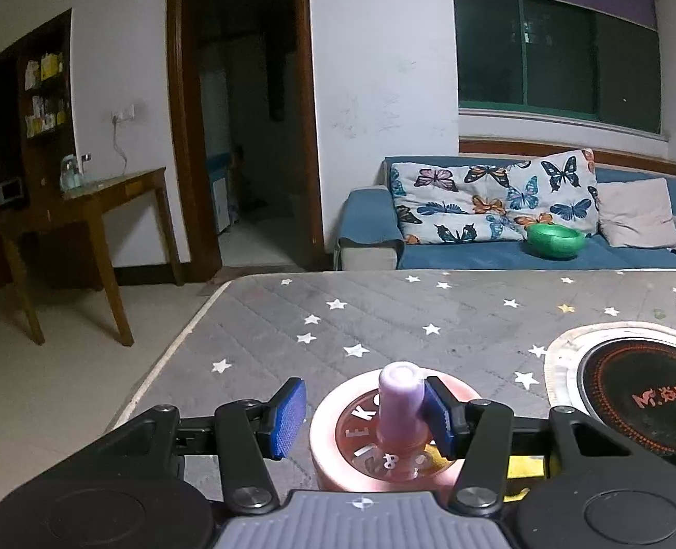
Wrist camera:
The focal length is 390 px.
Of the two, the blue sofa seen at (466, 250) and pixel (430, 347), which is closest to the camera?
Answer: Pixel (430, 347).
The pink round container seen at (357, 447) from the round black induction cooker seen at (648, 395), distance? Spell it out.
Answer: Thirty-five centimetres.
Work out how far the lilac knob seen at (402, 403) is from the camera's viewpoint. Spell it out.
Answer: Twelve centimetres.
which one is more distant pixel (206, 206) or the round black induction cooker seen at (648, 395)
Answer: Pixel (206, 206).
